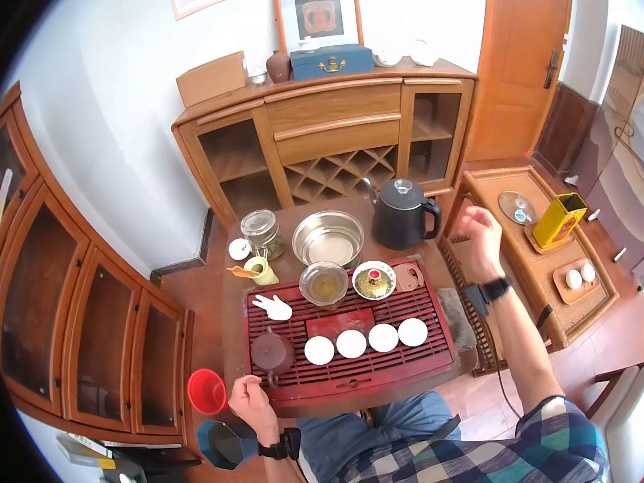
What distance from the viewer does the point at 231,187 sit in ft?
4.667

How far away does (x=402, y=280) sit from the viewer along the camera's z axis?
1.678 ft

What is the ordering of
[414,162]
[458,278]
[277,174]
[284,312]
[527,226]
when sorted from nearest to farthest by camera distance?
1. [284,312]
2. [527,226]
3. [458,278]
4. [277,174]
5. [414,162]

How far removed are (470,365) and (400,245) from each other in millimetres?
358

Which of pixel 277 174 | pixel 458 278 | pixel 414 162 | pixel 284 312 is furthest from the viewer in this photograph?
pixel 414 162

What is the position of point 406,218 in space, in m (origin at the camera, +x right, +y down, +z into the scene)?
(0.199, -0.054, 0.561)

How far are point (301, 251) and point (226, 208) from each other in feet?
2.430

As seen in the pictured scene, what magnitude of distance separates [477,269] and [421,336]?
162mm

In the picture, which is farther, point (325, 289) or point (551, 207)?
point (551, 207)

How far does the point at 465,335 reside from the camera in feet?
1.451

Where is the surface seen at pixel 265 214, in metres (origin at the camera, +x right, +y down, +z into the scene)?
(-0.144, -0.066, 0.616)

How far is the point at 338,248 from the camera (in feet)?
2.035

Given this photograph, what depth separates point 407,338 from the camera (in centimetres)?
40.4

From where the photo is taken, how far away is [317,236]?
631 mm

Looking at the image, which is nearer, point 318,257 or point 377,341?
point 377,341

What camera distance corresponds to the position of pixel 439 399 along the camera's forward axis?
1.508 feet

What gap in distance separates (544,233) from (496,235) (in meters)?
0.380

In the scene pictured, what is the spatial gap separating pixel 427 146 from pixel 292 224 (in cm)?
134.1

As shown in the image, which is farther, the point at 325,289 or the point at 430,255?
the point at 430,255

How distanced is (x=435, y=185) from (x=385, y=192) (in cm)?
96.2

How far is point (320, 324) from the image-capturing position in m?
0.488

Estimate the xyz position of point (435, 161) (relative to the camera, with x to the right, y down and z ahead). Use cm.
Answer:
(82.5, -59.7, 163.6)

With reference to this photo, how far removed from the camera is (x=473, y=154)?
159.6 centimetres
